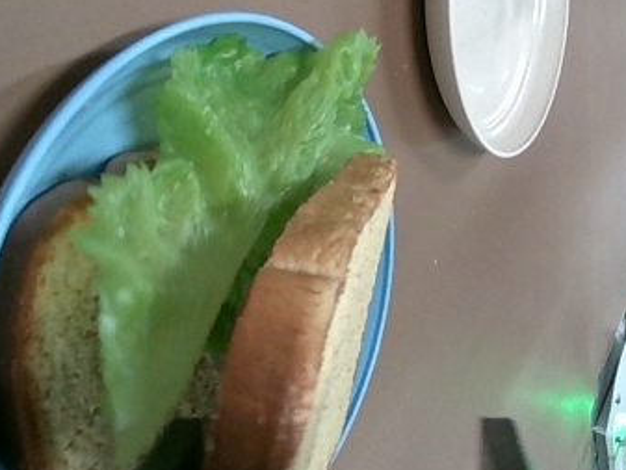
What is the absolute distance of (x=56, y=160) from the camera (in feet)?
0.676

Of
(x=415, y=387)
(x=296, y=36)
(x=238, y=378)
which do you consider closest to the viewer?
(x=238, y=378)

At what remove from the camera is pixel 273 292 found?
5.65 inches

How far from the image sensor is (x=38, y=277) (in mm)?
185

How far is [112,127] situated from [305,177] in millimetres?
60

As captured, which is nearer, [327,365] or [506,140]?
[327,365]

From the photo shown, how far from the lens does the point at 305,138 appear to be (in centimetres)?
23.7

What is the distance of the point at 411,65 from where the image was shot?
377 millimetres

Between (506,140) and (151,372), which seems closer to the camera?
(151,372)

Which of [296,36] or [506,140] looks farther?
[506,140]

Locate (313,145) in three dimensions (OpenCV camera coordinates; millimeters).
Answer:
(0, -30, 238)

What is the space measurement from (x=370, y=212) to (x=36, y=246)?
0.280 feet

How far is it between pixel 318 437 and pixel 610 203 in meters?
0.716

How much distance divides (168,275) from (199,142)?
1.83 inches

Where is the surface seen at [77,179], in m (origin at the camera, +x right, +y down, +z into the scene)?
(-0.065, -0.016, 0.208)

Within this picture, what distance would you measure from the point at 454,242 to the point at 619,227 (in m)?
0.499

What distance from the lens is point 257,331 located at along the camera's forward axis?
0.141 m

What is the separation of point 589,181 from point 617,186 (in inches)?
5.33

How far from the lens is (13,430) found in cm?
19.4

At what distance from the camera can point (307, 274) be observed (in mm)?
146

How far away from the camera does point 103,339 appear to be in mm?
177

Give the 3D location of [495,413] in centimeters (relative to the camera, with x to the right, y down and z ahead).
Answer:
(14.3, 13.9, 56.3)

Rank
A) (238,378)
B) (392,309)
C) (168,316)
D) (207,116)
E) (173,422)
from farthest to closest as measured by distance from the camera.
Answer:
1. (392,309)
2. (207,116)
3. (168,316)
4. (173,422)
5. (238,378)
